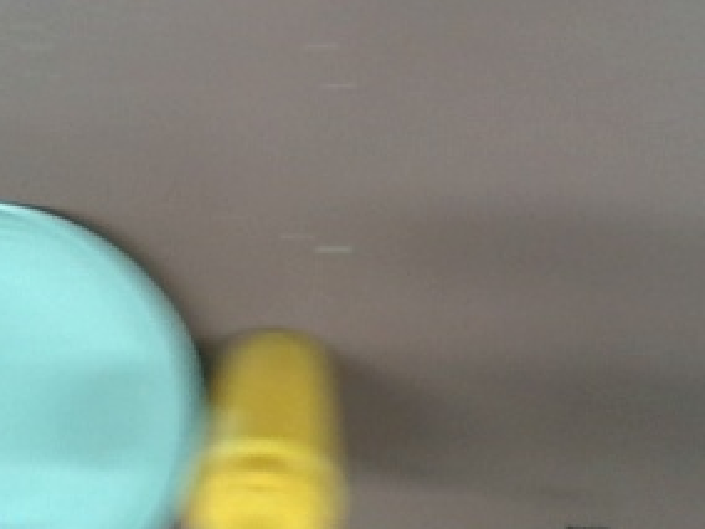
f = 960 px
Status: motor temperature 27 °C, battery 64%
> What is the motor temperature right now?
27 °C
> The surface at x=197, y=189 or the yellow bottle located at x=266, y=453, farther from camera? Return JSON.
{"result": "surface at x=197, y=189"}
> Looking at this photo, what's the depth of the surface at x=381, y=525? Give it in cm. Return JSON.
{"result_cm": 49.5}
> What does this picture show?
A blurry view of a plain grey-brown surface with a pale green round dish, partly cut off at the left, next to a yellow bottle-like object.
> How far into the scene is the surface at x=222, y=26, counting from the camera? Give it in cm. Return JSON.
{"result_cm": 43.4}
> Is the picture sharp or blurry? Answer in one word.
Blurry
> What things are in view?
A round mint-green dish and a yellow bottle-shaped object are in view.
